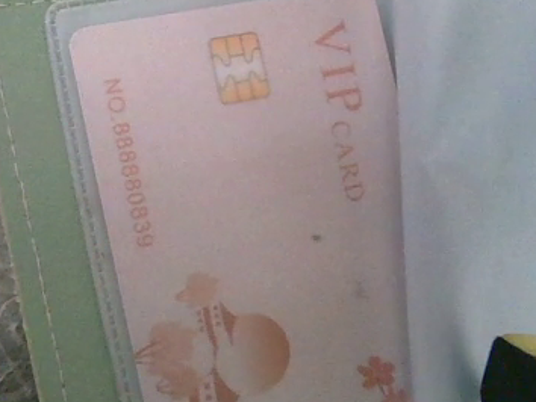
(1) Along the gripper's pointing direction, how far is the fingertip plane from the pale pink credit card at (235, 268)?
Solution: 0.9 cm.
